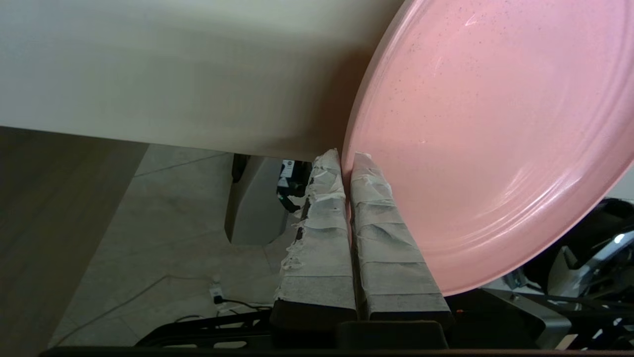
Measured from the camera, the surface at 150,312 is 59.1 in away.
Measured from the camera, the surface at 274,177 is 37.7 in away.
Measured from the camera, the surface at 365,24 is 5.8 in away.
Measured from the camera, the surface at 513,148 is 7.8 in away.
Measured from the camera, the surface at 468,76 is 6.3 in away.
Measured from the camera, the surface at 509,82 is 6.8 in away.
